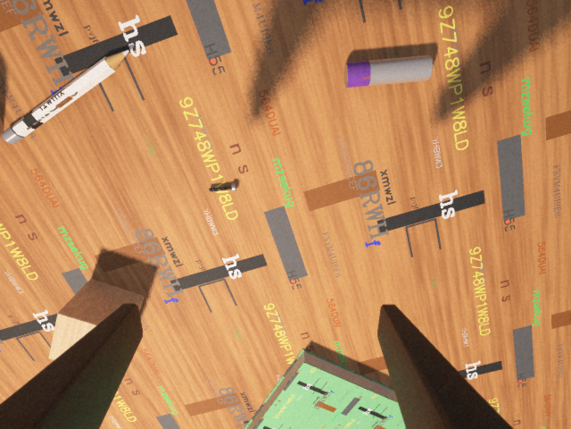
Question: Length of the straight line joining the battery seen at (387, 71) and the bolt seen at (224, 188)? Report lengths in cm. Tell me briefly.
Answer: About 12.7cm.

Question: Depth estimate for the cube seen at (87, 313), please. Report lengths in cm. Tell me briefly.
Answer: Somewhere near 23.5cm.

Question: Quick sanity check: the pencil seen at (63, 97) more than 10cm out from the camera? (yes/no)
Answer: Yes

Question: How far is the cube seen at (87, 313) from the pencil seen at (63, 97)? Report lengths in cm. Tell me briefly.
Answer: approx 14.3cm

Question: How far away from the viewer does the bolt seen at (224, 188) sit? Report lengths in cm. Tell me briefly.
Answer: It's roughly 23.4cm from the lens.

Question: Of the battery seen at (387, 71) and point (356, 281), which lies nearer to the camera? Tell me briefly.
Answer: Pretty sure it's the battery seen at (387, 71).

